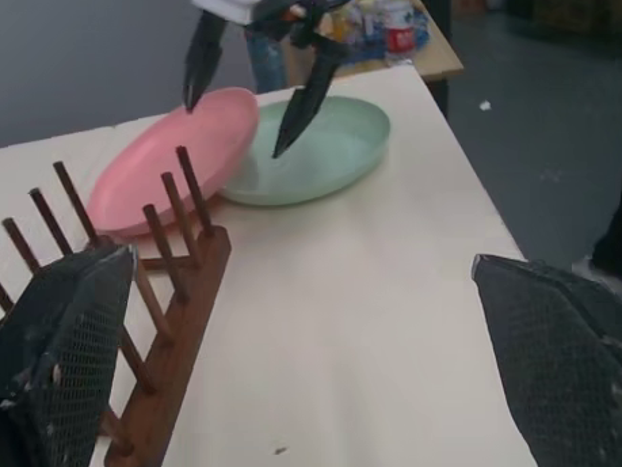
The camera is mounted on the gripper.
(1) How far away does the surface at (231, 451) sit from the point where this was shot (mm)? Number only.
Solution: 275
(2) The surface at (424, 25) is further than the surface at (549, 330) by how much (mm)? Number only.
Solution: 1032
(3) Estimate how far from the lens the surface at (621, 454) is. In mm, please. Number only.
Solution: 67
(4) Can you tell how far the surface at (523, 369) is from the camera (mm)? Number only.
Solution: 88
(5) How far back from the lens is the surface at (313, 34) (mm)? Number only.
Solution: 322
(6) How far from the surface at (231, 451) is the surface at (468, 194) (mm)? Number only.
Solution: 259
